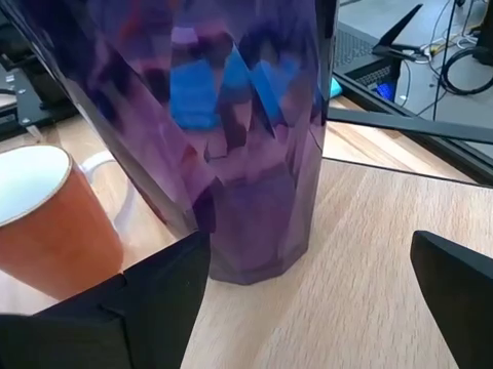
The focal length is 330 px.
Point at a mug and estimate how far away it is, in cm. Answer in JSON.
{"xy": [37, 229], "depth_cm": 23.2}
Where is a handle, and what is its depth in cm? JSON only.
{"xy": [124, 211], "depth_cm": 37.6}
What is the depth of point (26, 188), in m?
0.24
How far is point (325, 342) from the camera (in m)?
0.12
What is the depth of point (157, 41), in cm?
7.6
